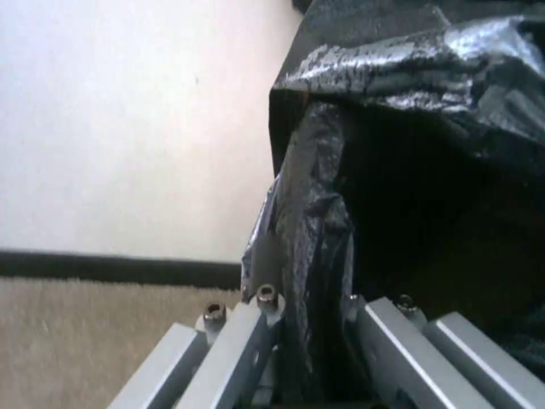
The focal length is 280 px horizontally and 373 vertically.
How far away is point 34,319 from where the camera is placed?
49.3cm

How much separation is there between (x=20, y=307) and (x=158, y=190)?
32.1 cm

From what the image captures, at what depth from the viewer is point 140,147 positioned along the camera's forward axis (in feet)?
1.352

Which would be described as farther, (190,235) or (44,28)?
(190,235)

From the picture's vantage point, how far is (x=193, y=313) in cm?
54.0

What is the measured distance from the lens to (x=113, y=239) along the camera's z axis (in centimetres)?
50.3

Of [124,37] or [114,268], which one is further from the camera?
[114,268]

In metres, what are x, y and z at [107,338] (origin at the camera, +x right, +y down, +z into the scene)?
(-0.296, 0.176, 0.492)

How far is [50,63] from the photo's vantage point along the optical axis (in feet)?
1.105

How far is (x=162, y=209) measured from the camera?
0.476m

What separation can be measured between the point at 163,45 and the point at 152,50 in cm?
1.5

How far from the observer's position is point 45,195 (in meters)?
0.438

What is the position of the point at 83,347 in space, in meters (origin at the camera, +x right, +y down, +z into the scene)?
(-0.328, 0.184, 0.476)

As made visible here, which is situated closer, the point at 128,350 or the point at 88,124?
the point at 88,124

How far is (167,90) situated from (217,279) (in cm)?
30.5

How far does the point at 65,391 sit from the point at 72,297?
0.141 metres

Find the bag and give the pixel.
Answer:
[409, 141]

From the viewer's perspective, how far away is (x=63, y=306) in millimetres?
515
